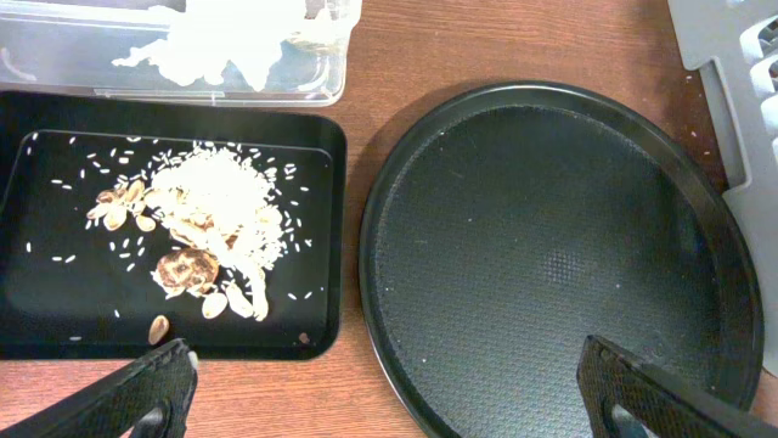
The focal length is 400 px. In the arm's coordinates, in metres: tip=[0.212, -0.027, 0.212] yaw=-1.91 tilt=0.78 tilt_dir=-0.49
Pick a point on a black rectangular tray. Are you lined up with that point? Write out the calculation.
Black rectangular tray: pixel (61, 298)
Spot straight below the gripper: (345, 352)
Gap right in the picture ~ -0.210 m
Gap up in the picture ~ 0.034 m
Picture right, in the arm's axes = (cos(yaw), sin(yaw)) = (cos(-1.91), sin(-1.91)) = (-0.333, -0.943)
Picture up, in the arm's axes = (-sin(yaw), cos(yaw)) = (0.943, -0.333)
Move = gap right * picture right + gap up * picture up = -0.210 * (-0.333, -0.943) + 0.034 * (0.943, -0.333) = (0.102, 0.187) m
Target = tip + move = (0.212, -0.027) + (0.102, 0.187) = (0.314, 0.160) m
Distance to move = sqrt(0.102**2 + 0.187**2) = 0.213 m
Lined up (within 0.02 m)? 0.213 >= 0.02, so no
